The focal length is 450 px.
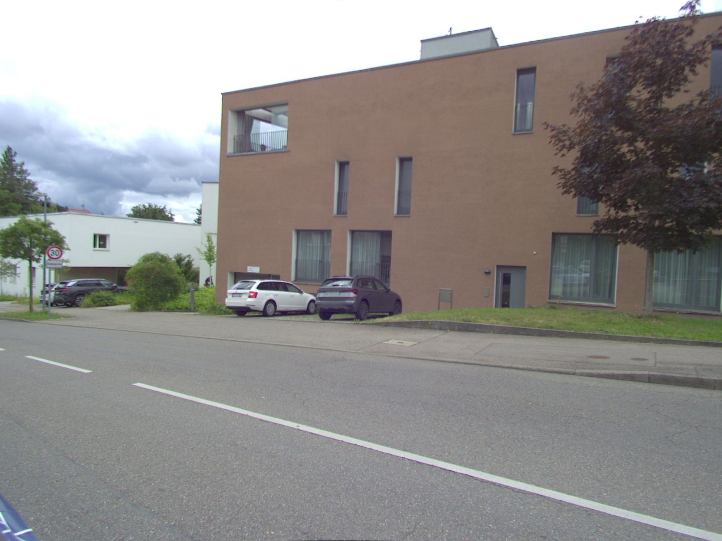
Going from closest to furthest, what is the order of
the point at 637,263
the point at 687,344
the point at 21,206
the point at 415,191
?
the point at 687,344, the point at 637,263, the point at 415,191, the point at 21,206

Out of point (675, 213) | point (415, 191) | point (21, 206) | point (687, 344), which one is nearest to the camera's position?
point (687, 344)

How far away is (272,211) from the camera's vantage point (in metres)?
23.0

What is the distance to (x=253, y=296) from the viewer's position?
17.0 m

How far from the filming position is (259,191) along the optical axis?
76.7ft

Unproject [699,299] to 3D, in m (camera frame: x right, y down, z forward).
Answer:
(11.66, 0.96, 16.01)

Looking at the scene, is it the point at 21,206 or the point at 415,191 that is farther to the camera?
the point at 21,206

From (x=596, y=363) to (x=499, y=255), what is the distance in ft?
34.2

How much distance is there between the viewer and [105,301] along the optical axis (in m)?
26.4

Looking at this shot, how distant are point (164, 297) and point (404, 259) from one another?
1207 cm

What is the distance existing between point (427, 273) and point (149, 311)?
13538mm

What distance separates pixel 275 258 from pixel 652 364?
17807 mm

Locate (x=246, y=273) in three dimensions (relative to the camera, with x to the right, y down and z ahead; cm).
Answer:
(-613, 16, 2381)

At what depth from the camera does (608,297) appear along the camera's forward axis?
17.3 meters

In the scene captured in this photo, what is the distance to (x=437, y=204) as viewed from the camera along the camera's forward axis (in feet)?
63.7

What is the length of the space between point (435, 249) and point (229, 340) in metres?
9.91

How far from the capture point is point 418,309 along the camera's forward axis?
64.8 feet

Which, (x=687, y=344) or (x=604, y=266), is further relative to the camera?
(x=604, y=266)

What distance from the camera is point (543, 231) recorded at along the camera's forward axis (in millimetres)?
17687

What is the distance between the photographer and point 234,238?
2406 centimetres

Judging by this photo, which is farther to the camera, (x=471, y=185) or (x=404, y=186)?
(x=404, y=186)

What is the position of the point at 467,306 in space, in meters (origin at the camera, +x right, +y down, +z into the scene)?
(4.41, 1.46, 18.91)

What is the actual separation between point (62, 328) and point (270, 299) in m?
8.73
